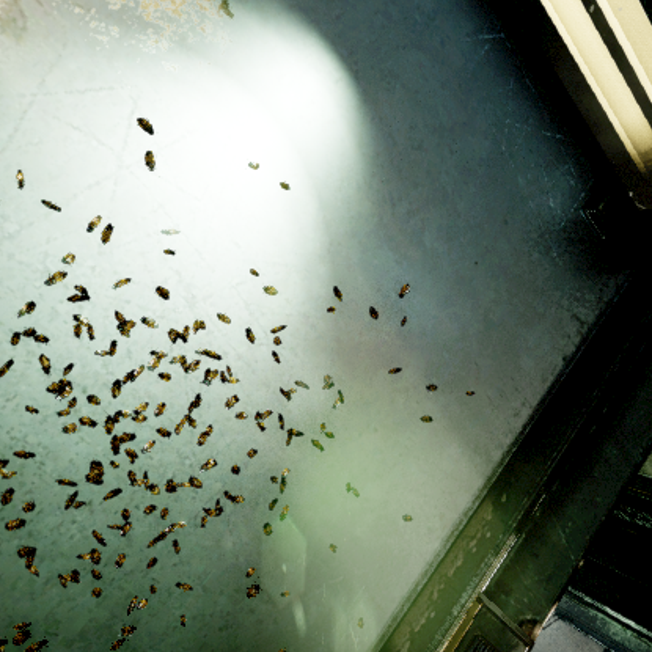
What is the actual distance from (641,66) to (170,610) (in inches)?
65.5

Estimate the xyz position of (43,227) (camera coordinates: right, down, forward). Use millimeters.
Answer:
(-534, -186, 918)

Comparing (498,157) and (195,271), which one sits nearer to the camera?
(195,271)

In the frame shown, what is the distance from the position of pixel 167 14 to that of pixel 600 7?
1.00 meters

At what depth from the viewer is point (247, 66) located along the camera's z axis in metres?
1.09

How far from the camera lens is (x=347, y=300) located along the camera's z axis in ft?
3.98

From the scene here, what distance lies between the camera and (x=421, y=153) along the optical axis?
1296 millimetres

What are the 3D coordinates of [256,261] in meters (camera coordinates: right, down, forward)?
(-0.16, -0.14, 1.11)

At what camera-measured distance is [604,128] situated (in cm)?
150

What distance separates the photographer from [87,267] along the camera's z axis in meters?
0.95

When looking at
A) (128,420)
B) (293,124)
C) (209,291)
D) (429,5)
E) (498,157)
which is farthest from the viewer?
(498,157)

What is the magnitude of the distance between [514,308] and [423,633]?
0.92 meters

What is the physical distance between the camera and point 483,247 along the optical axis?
4.57ft

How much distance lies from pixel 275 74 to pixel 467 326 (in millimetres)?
783

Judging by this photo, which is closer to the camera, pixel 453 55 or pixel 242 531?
pixel 242 531

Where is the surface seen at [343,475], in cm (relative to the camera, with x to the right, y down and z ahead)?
(4, 36, 122)

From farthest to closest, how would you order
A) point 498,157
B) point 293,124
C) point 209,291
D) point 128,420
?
1. point 498,157
2. point 293,124
3. point 209,291
4. point 128,420

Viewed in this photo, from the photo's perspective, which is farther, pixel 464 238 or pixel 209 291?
pixel 464 238

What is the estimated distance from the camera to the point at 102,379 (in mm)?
970

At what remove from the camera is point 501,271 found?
1425 mm

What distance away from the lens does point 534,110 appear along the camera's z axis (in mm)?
1461

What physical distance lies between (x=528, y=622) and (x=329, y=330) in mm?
1098

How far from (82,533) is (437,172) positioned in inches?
46.0
